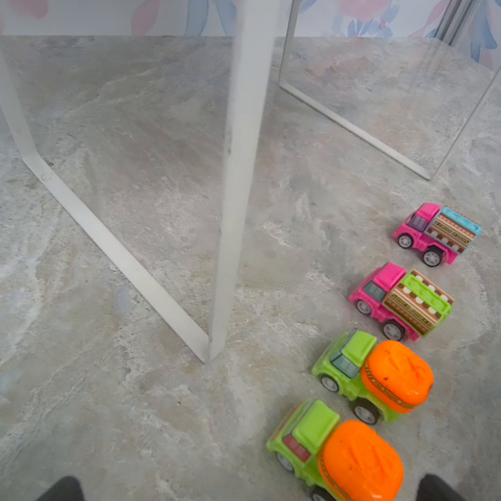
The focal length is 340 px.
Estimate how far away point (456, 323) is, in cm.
23.2
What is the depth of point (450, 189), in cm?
33.3
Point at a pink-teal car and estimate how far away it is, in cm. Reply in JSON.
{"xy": [436, 230], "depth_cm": 24.7}
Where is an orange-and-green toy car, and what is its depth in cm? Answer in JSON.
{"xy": [351, 469], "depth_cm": 13.0}
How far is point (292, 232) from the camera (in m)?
0.26
